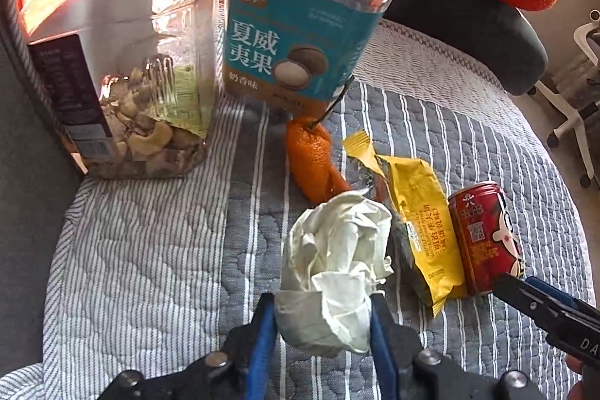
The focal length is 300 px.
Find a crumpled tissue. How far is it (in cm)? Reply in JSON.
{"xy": [334, 262], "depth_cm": 11.5}
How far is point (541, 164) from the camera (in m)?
0.339
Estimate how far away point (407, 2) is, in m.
0.300
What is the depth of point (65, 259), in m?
0.134
